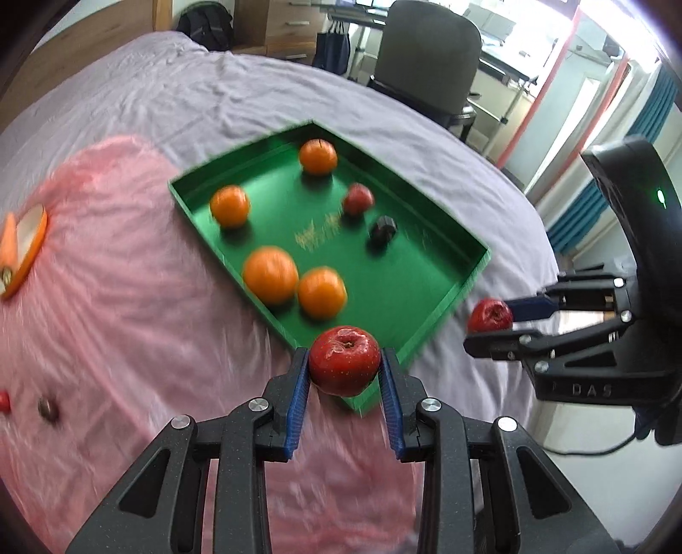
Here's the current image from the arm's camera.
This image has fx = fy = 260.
How long would a straight line from pixel (371, 123) to pixel (498, 127) be?
A. 4347 mm B. 1223 mm C. 2305 mm D. 8195 mm
Answer: B
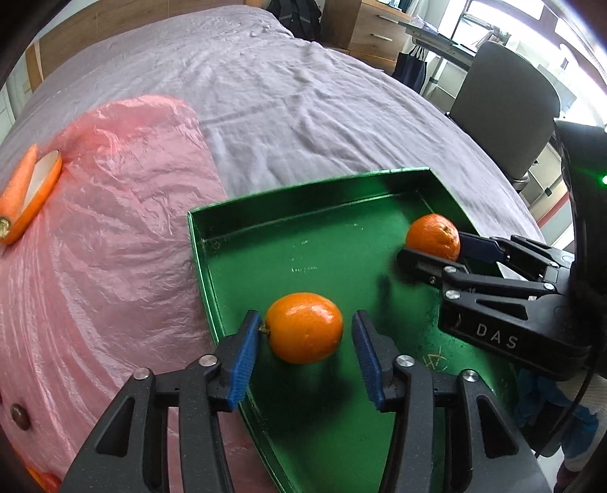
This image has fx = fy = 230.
How long would a straight line from pixel (278, 121) to pixel (173, 311) be?
A. 232 mm B. 433 mm
Answer: A
